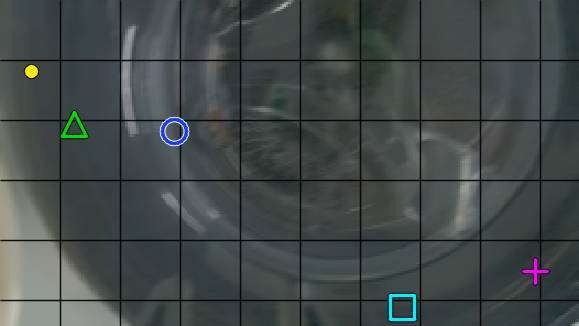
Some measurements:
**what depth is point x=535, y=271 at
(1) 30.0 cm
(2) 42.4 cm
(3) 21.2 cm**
2

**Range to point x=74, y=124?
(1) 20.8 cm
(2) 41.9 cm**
2

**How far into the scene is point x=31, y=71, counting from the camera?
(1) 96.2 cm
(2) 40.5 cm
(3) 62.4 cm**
2

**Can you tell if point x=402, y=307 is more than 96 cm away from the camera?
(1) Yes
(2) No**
2

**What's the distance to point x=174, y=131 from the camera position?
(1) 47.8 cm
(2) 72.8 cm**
1

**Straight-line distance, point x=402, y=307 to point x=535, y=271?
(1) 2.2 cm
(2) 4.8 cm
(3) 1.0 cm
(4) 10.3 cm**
4

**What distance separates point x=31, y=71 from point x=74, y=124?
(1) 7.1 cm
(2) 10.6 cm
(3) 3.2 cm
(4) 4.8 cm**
4

